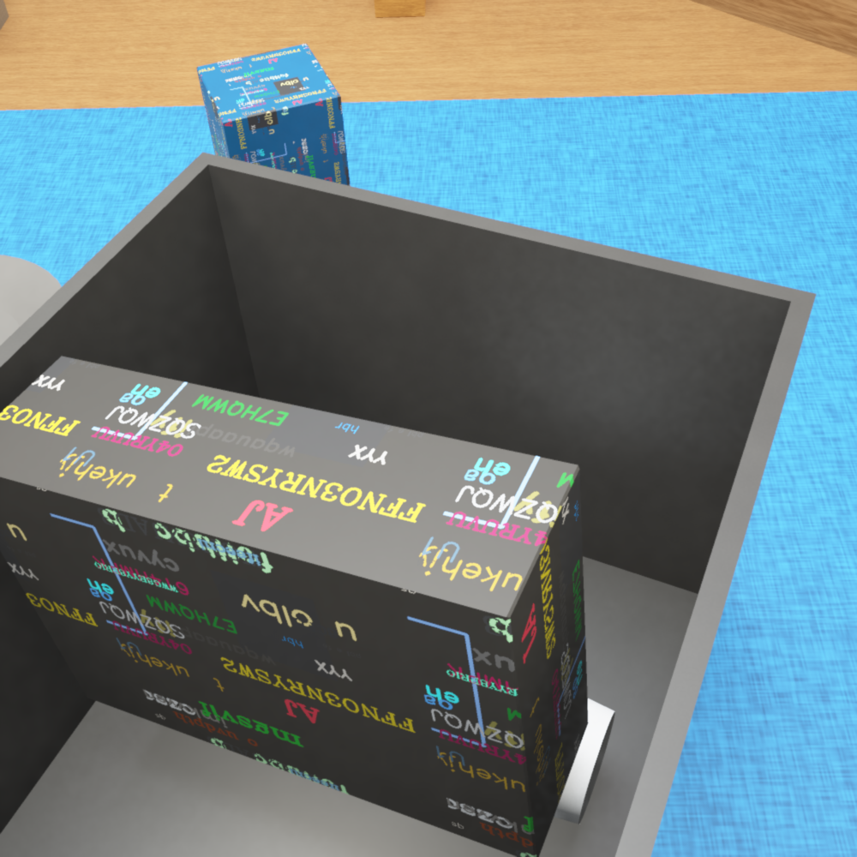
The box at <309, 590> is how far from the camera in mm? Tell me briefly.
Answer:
Roughly 335 millimetres from the viewpoint.
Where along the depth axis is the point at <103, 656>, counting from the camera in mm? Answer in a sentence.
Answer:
I'd say 443 millimetres.
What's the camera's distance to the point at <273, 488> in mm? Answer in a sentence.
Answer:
I'd estimate 351 millimetres.
